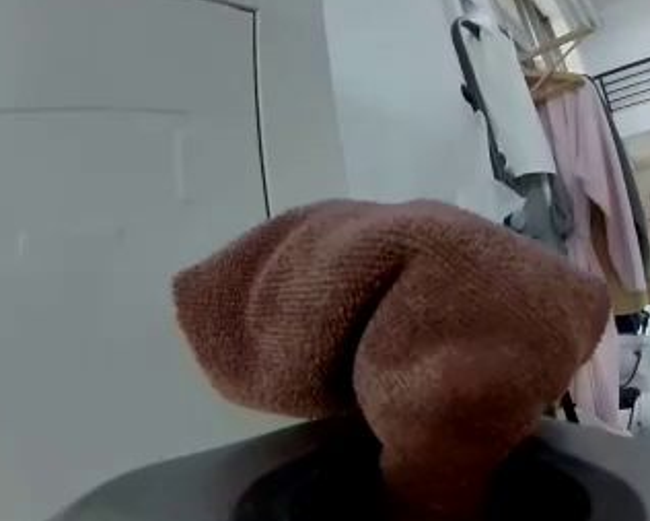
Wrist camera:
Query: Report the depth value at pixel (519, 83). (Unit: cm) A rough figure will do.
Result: Around 56 centimetres
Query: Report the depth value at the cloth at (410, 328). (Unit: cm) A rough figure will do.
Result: Around 6 centimetres
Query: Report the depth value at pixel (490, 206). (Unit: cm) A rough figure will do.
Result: Around 48 centimetres
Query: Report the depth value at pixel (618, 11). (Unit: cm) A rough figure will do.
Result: Around 245 centimetres
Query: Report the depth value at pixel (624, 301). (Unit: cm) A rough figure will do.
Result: Around 52 centimetres
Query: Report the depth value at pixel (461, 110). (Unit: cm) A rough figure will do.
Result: Around 52 centimetres
